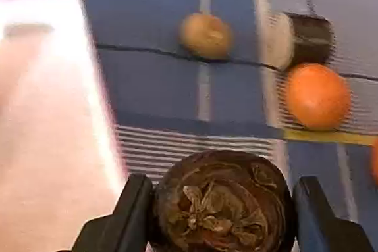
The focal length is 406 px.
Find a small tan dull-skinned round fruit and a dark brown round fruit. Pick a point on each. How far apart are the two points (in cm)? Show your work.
Small tan dull-skinned round fruit: at (205, 37), depth ≈ 22.8 cm
Dark brown round fruit: at (225, 223), depth ≈ 10.7 cm
Offset in the image plane ≈ 6.4 cm
Depth offset = 22.8 - 10.7 = 12.1 cm
Straight-line distance = sqrt(offset in the image plane^2 + depth offset^2) = sqrt(6.4^2 + 12.1^2) = 13.7 cm
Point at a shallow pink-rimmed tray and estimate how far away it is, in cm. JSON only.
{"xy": [67, 42], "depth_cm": 21.8}
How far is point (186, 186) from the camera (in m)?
0.113
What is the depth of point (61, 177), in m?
0.173
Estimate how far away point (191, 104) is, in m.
0.219
